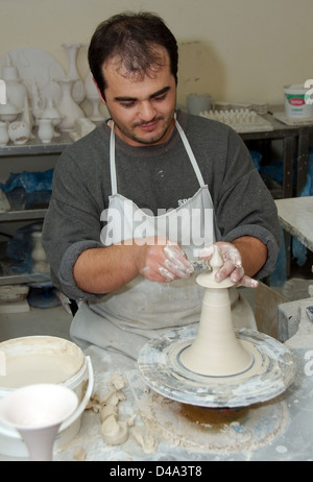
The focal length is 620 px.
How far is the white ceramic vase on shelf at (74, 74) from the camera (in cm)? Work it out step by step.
Endpoints: (71, 44), (77, 104)
Physical span ≈ 35.9 cm
Span in pixels = sqrt((77 - 71)^2 + (104 - 44)^2) = 60 px
Depth = focal length * physical span / span in pixels = 620 * 35.9 / 60 = 371.0 cm
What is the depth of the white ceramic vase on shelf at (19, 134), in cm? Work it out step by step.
Endpoints: (19, 120), (19, 145)
Physical span ≈ 13.2 cm
Span in pixels = 145 - 120 = 25 px
Depth = focal length * physical span / span in pixels = 620 * 13.2 / 25 = 327.4 cm
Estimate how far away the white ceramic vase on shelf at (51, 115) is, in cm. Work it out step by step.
Endpoints: (50, 97), (55, 136)
Physical span ≈ 21.7 cm
Span in pixels = sqrt((55 - 50)^2 + (136 - 97)^2) = 39 px
Depth = focal length * physical span / span in pixels = 620 * 21.7 / 39 = 345.0 cm
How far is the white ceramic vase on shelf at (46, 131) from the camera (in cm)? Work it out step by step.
Endpoints: (45, 119), (45, 143)
Physical span ≈ 13.5 cm
Span in pixels = 143 - 119 = 24 px
Depth = focal length * physical span / span in pixels = 620 * 13.5 / 24 = 348.8 cm
